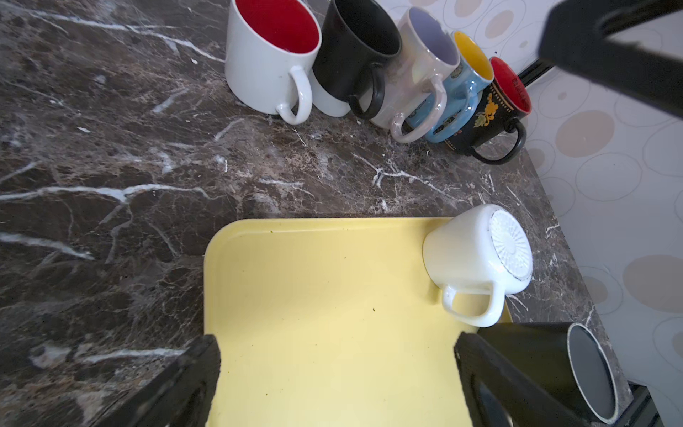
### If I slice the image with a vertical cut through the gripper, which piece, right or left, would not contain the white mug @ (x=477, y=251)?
left

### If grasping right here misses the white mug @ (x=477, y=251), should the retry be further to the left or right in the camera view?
right

